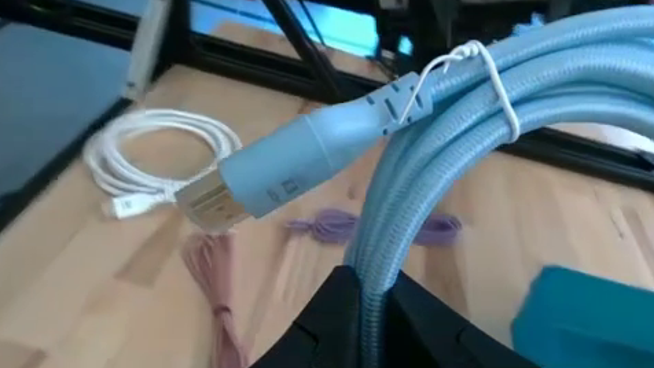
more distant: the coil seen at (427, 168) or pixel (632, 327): Pixel (632, 327).
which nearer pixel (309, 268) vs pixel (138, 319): Pixel (138, 319).
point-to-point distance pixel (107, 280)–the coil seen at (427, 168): 13.3 inches.
